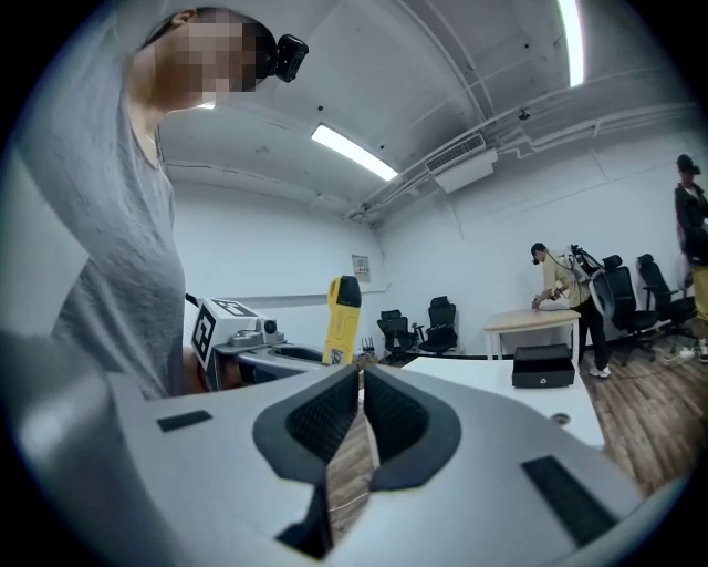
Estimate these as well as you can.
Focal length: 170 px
camera-to-point (492, 185) distance: 1.97 m
distance from point (225, 280) to point (266, 168): 1.60 m
line length point (478, 321) to point (370, 203): 2.82 m
point (252, 289) depth (from camera): 1.97 m
distance camera to point (225, 280): 1.76 m
point (276, 257) distance from lens: 2.24 m
